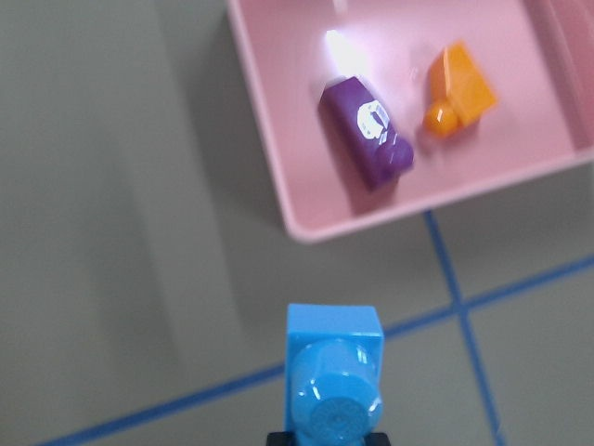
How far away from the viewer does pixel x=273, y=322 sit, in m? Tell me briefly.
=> In camera coordinates, pixel x=273, y=322 has a depth of 0.360 m.
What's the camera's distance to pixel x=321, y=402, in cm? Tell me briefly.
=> Pixel x=321, y=402 sits 13.7 cm from the camera.
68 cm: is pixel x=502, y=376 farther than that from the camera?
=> no
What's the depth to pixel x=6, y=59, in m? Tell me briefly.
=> Measured from the camera, pixel x=6, y=59 is 0.366 m away.
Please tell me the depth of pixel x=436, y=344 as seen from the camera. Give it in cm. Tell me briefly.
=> Measured from the camera, pixel x=436, y=344 is 37.1 cm away.
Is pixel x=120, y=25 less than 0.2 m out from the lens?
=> no
